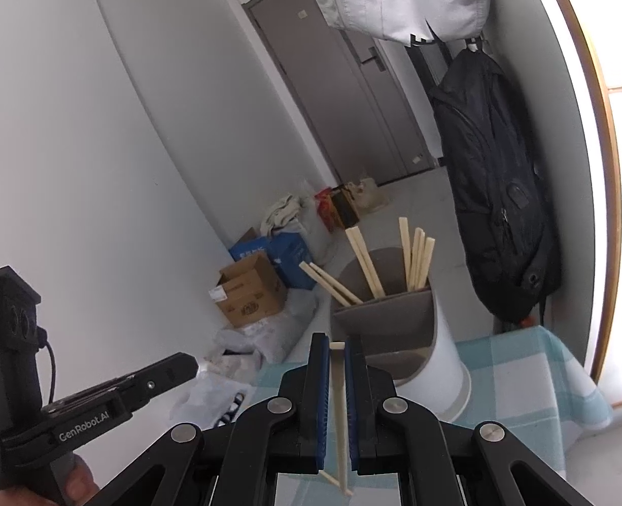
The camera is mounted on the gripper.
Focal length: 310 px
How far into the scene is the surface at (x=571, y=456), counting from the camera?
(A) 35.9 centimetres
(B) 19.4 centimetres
(A) 35.9 centimetres
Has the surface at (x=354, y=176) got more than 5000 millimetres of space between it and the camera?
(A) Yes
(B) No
(B) No
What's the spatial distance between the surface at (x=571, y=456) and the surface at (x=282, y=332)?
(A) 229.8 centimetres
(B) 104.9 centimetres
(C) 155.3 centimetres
(B) 104.9 centimetres
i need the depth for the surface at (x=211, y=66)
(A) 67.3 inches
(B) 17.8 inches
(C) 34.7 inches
(A) 67.3 inches
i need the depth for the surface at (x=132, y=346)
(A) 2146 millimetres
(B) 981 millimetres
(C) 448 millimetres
(B) 981 millimetres
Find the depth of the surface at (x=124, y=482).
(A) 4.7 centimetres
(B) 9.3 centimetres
(A) 4.7 centimetres
